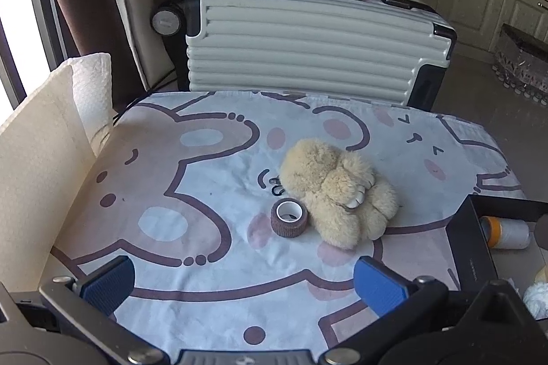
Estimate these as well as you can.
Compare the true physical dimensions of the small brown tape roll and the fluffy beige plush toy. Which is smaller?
The small brown tape roll

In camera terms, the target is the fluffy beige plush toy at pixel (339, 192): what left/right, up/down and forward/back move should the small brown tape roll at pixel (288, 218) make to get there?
Right 5.0 cm, up 3.2 cm and back 4.2 cm

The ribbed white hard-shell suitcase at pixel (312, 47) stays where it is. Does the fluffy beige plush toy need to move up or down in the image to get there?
Up

